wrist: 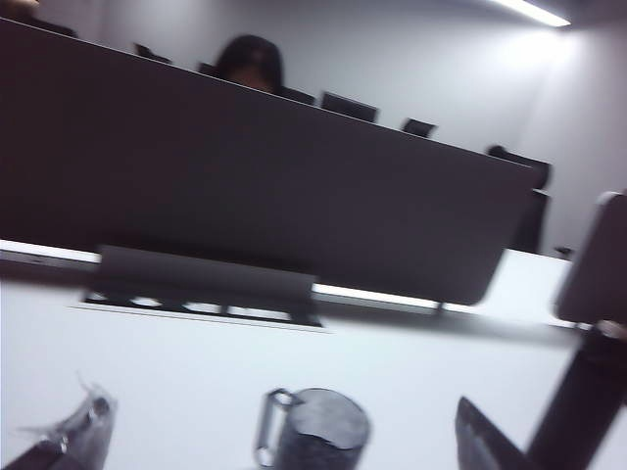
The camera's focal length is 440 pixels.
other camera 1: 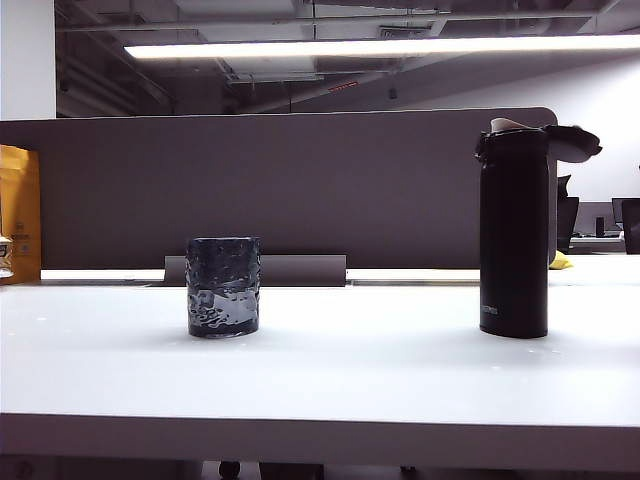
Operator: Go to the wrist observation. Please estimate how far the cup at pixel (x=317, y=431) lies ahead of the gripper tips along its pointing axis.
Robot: 186mm
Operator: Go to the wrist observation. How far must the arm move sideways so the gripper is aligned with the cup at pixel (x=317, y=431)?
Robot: Right by 4mm
